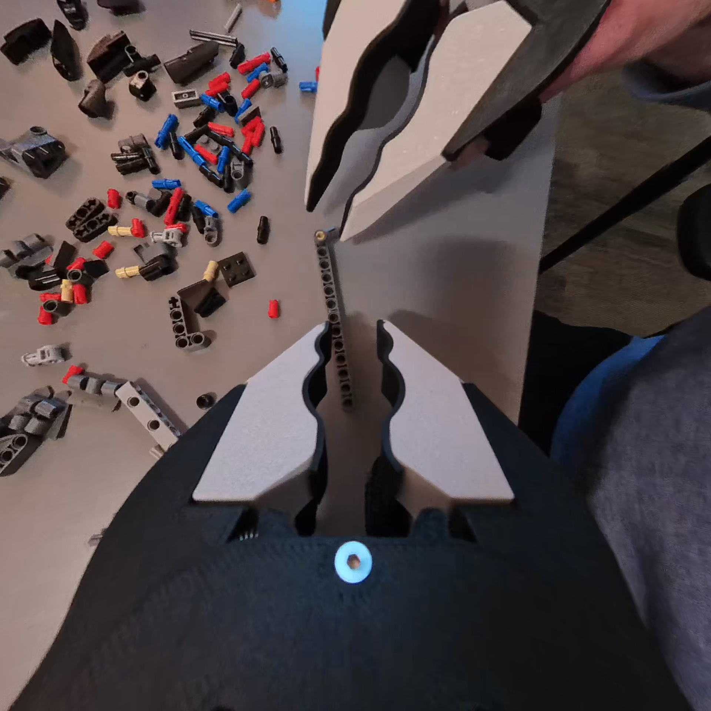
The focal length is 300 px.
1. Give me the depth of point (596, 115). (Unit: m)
1.197 m.
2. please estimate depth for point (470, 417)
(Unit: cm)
8.2 cm.
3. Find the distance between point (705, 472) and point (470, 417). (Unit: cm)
13.7 cm.
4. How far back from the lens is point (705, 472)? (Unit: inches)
5.2 in.
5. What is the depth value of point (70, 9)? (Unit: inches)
7.6 in.
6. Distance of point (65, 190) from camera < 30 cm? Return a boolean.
True
